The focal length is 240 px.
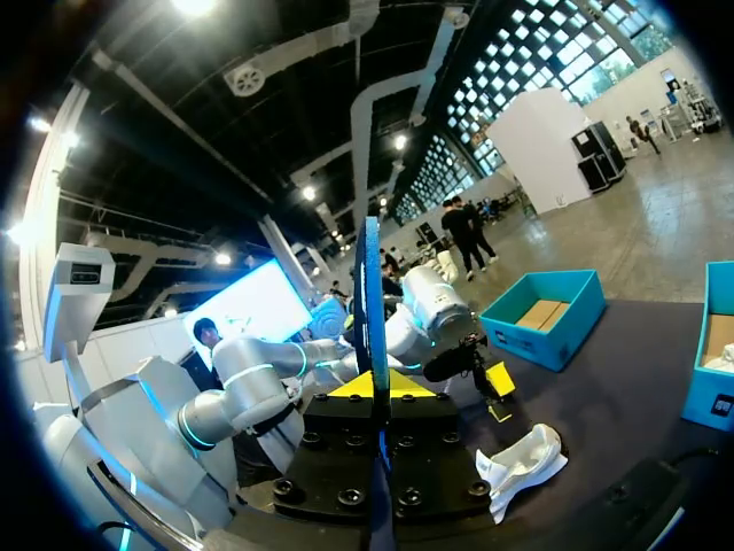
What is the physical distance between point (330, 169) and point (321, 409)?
267.02 inches

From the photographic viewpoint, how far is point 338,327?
3.340 meters

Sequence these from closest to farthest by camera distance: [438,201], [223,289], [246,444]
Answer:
1. [246,444]
2. [223,289]
3. [438,201]

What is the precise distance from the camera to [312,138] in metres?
4.700

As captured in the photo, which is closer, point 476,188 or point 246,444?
point 246,444

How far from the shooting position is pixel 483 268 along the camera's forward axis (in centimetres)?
455.4

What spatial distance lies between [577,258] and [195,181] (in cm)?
644.7

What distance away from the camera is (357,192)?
22.435 ft

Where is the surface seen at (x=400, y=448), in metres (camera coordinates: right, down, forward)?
(0.006, 0.055, 0.066)

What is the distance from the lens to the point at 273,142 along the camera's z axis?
416.4cm

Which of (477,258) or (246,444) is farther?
(477,258)

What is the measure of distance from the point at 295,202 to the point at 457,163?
4.938 meters

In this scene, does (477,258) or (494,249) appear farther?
(494,249)

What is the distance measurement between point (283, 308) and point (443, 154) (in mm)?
6952

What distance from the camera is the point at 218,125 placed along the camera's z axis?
9.687 feet

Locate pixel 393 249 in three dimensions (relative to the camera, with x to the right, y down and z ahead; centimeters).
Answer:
(30.6, -94.3, 692.5)

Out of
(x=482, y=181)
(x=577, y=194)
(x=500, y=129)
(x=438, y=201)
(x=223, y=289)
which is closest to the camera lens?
(x=223, y=289)

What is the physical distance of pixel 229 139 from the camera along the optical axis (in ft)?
11.096

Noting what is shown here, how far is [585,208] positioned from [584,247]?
1.857 meters

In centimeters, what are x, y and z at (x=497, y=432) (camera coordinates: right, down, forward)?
(28.6, 37.6, 47.3)

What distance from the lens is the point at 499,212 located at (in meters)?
6.583

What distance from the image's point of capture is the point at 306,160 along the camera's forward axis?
5193 millimetres

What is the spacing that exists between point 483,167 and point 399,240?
3450 mm
